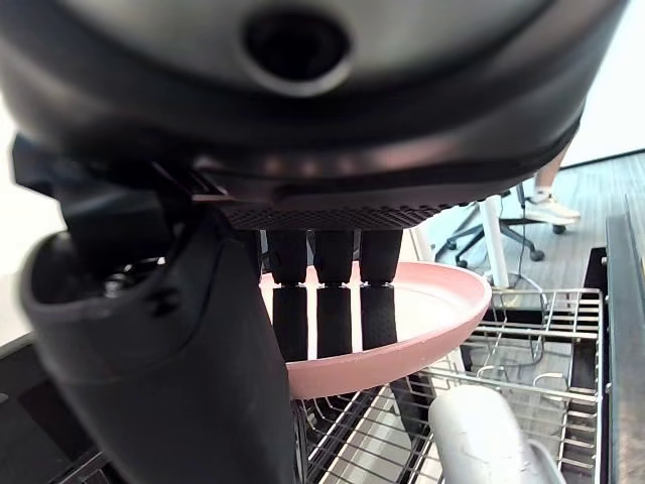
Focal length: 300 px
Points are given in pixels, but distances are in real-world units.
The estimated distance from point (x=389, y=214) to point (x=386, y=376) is 0.051m.
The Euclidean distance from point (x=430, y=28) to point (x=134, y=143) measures 0.045m.
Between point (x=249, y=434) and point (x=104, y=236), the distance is 0.047m.
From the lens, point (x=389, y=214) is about 0.088m away.
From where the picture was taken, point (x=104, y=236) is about 0.047m away.
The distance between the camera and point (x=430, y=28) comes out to 0.040m.
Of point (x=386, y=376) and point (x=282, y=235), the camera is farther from point (x=282, y=235).
